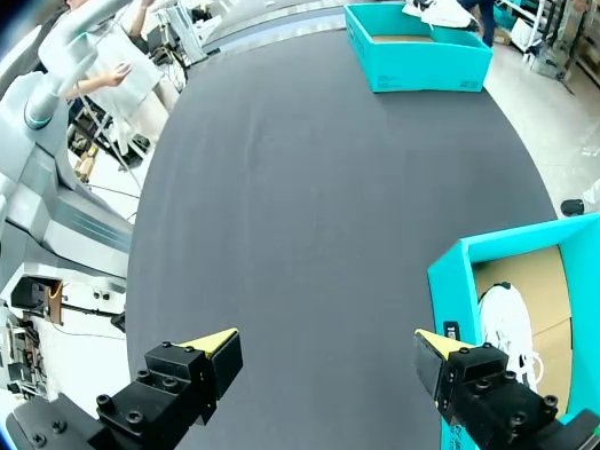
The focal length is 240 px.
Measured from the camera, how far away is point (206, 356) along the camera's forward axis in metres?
0.080

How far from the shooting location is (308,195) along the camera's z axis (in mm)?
423

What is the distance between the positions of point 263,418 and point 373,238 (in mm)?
350

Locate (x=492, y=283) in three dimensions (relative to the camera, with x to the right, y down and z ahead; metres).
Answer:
(0.299, 0.086, 0.278)

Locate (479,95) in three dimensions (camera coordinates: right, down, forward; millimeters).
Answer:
(439, -350, 423)

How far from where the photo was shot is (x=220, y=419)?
1.016ft

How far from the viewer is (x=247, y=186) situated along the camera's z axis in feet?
1.540

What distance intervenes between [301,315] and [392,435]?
0.245 metres

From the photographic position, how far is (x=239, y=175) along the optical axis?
48.7 cm

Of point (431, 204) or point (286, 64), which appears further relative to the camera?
point (286, 64)

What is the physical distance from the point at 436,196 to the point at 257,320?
0.364 meters

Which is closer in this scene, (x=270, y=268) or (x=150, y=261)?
(x=270, y=268)

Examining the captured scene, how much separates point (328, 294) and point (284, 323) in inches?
3.23

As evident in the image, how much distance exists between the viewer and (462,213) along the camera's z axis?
33.6 cm

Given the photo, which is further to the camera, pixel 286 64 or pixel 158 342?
pixel 286 64

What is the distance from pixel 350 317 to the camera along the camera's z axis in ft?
1.075

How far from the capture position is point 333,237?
38.1 centimetres

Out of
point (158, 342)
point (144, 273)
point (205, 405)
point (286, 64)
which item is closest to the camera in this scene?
point (205, 405)

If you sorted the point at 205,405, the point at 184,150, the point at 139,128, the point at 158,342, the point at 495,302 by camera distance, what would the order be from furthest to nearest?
the point at 139,128 → the point at 184,150 → the point at 158,342 → the point at 495,302 → the point at 205,405

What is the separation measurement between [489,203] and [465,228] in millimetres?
78

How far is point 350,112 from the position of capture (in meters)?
0.478

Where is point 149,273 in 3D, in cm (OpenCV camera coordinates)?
(-34.9, 10.0, 46.7)

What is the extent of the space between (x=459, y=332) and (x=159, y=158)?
0.795 metres
